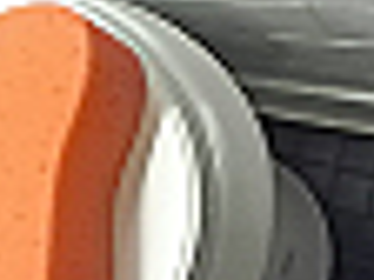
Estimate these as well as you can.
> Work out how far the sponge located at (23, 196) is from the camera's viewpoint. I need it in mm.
327 millimeters.
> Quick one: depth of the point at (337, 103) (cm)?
73 centimeters.
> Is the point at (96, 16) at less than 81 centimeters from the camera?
yes
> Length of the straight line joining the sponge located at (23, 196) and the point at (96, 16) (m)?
It comes to 0.17 meters.
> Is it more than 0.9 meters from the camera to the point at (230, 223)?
no
